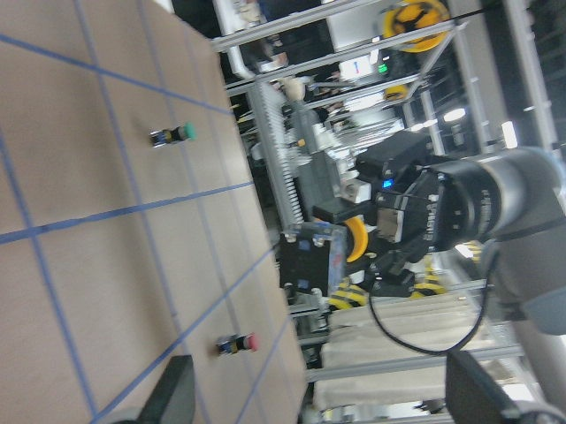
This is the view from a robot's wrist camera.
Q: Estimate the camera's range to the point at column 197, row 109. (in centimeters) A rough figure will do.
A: About 106 centimetres from the camera.
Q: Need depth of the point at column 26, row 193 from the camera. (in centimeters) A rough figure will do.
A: Its depth is about 48 centimetres.
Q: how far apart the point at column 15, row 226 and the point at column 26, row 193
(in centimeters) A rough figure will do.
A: It's about 5 centimetres.
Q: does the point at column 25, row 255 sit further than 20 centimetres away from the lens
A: Yes.
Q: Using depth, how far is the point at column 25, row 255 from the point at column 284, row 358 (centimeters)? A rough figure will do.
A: Roughly 96 centimetres.
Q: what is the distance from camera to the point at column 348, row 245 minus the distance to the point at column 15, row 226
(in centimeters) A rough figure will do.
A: Estimated -12 centimetres.
